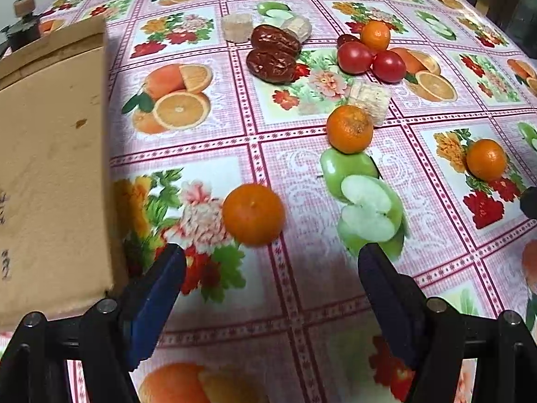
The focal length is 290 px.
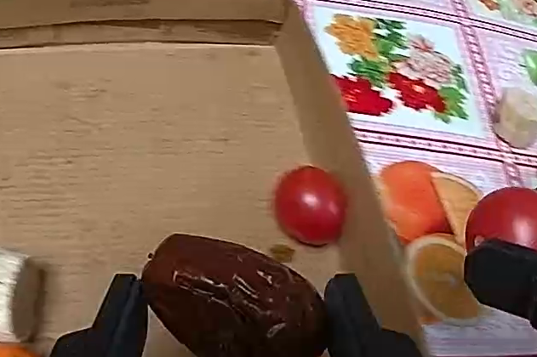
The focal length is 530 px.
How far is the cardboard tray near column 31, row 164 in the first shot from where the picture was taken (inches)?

The depth is 6.7 in.

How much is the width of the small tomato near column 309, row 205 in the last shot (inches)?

My estimate is 1.2 in.

